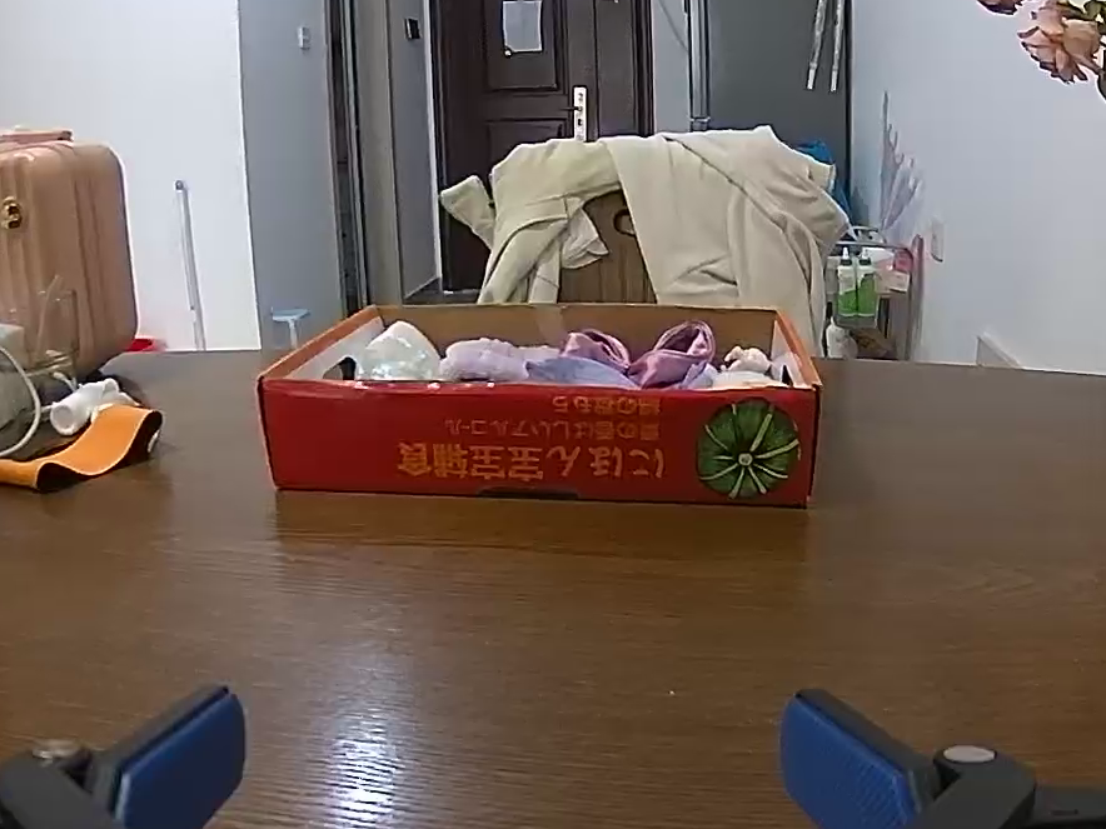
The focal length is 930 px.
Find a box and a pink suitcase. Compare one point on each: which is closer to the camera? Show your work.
Box: at (335, 433), depth ≈ 54.3 cm
Pink suitcase: at (15, 219), depth ≈ 71.9 cm
Comparison: 54.3 < 71.9
Closer to the camera: box
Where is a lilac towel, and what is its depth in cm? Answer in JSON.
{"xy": [689, 338], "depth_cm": 67.3}
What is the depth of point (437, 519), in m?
0.517
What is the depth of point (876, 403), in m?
0.694
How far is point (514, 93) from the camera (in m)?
4.668
